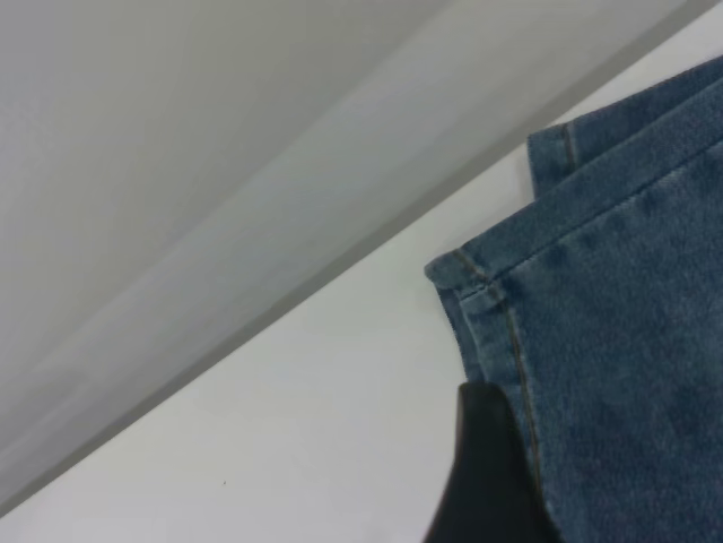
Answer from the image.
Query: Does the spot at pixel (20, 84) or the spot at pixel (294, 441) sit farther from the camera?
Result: Farther: the spot at pixel (294, 441)
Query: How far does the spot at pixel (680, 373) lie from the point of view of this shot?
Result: I'd say 0.227 m.
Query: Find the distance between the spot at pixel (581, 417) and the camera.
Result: 0.239 m, roughly.
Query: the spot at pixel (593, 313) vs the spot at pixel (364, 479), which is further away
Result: The spot at pixel (364, 479) is farther.
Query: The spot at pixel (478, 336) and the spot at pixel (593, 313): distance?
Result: About 0.044 m.
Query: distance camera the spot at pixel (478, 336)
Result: It's 0.265 m away.
